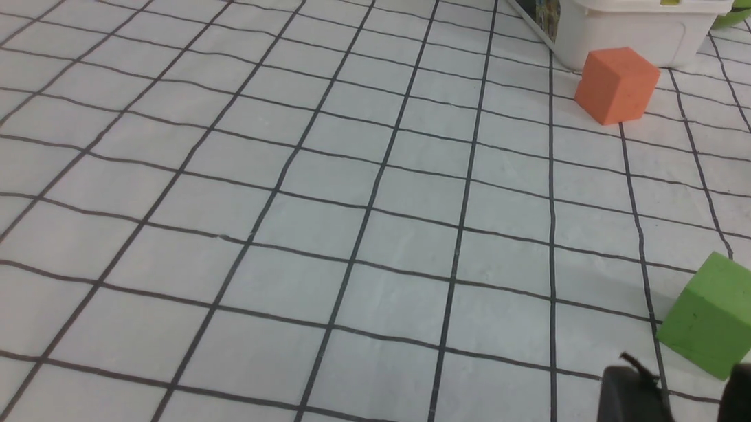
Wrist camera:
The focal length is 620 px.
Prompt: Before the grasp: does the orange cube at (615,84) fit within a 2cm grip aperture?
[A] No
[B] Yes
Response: [A]

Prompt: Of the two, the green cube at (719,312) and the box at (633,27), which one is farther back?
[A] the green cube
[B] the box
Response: [B]

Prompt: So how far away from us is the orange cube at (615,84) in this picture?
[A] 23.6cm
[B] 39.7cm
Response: [B]

